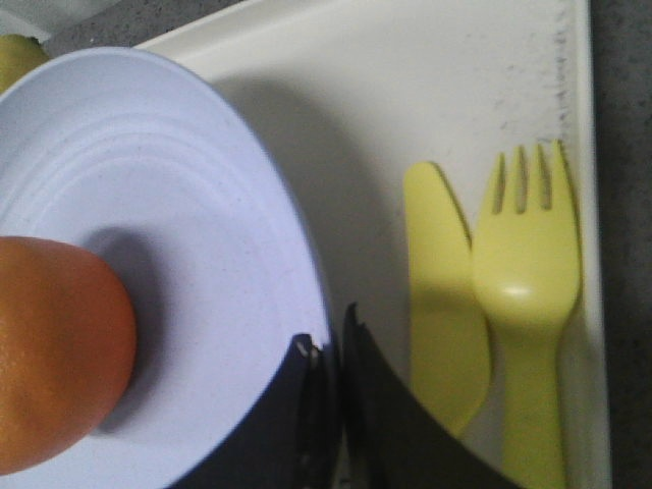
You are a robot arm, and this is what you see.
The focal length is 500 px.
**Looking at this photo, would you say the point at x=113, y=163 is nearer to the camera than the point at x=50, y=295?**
no

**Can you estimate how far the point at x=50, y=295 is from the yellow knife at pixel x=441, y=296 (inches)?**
4.4 in

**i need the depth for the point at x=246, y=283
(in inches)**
6.1 in

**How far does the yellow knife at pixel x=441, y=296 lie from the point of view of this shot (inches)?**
5.6 in

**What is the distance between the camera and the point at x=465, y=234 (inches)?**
5.6 in

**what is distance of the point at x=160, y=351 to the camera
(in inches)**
6.8 in

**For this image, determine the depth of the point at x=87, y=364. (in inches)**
5.9 in

